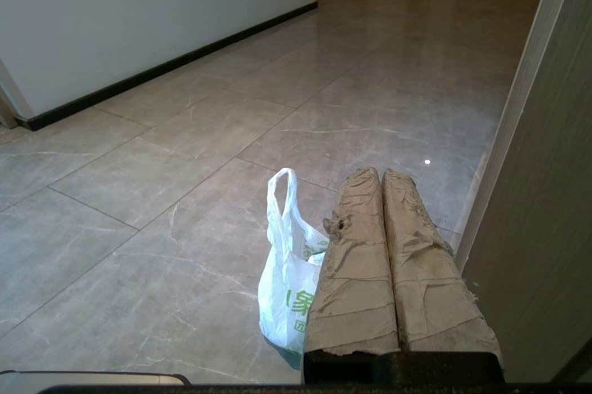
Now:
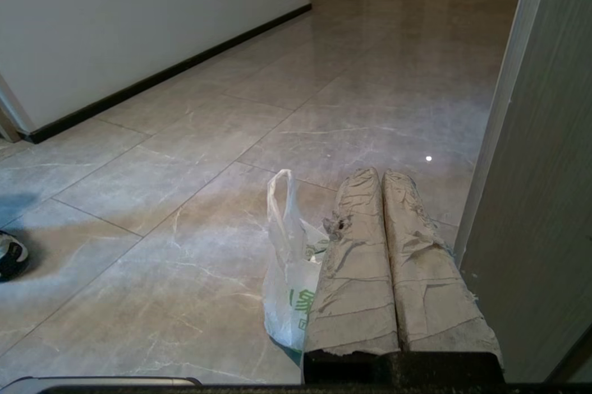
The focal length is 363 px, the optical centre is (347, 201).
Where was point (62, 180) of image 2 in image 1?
[58, 169]
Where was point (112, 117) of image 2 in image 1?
[112, 108]
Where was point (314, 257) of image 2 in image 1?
[312, 258]
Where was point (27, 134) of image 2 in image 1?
[25, 120]
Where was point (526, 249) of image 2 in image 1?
[530, 260]
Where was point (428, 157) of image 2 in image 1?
[429, 161]
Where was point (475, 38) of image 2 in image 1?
[479, 44]
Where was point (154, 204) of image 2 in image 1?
[151, 198]
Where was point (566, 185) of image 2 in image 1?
[574, 198]
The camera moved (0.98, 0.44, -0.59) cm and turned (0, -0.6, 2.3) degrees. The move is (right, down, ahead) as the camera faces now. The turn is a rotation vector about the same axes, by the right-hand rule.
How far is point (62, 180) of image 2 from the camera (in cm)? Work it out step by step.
Match in image 1: (58, 169)
Lens distortion: small
Without the rotation = (58, 169) rotated by (0, 0.6, -2.3) degrees = (63, 181)
Disparity in x = 63 − 62 = 1 px, too small to triangulate
Depth by eye ≈ 122.4 cm
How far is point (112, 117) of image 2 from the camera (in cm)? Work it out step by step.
Match in image 1: (112, 108)
Lens distortion: small
Without the rotation = (112, 108) rotated by (0, 0.6, -2.3) degrees = (114, 118)
Disparity in x = 114 − 112 = 2 px, too small to triangulate
Depth by eye ≈ 154.7 cm
